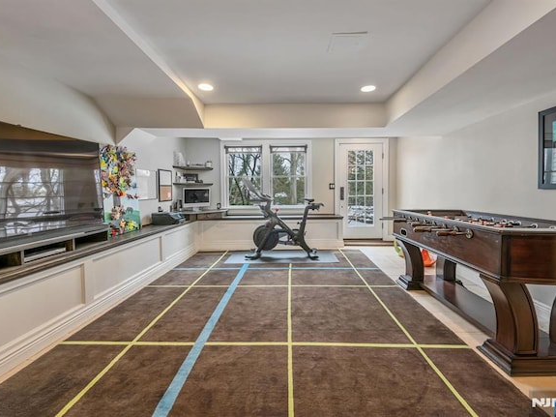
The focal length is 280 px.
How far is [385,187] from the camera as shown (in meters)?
6.32

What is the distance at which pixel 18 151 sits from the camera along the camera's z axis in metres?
2.15

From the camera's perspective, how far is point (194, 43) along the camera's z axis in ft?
7.99

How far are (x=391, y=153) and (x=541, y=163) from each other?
12.4 ft

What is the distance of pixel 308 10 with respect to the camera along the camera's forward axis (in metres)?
1.97

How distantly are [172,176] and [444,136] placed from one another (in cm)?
487

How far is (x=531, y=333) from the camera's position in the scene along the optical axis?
175cm

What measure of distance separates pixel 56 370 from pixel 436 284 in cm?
351

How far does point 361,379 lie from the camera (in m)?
1.73

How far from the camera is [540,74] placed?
216cm

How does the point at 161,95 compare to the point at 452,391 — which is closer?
the point at 452,391

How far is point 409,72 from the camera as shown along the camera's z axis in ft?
9.93

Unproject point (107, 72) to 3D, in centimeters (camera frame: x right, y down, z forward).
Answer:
(-163, -131, 268)

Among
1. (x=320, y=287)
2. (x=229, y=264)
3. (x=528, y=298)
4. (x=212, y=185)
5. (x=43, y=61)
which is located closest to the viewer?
(x=528, y=298)

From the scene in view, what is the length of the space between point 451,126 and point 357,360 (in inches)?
140

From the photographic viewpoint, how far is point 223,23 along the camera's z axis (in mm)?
2144

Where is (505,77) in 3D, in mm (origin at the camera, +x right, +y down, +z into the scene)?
(1855, -1065, 2234)

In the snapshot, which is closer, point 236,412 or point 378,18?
point 236,412

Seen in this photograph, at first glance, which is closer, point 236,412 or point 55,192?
point 236,412

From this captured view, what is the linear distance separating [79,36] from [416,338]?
346 cm

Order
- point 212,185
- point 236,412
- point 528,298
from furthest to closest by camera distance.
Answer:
point 212,185
point 528,298
point 236,412

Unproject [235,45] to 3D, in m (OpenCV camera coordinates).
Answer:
(-0.38, -1.46, 2.48)

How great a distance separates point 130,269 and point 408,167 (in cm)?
530
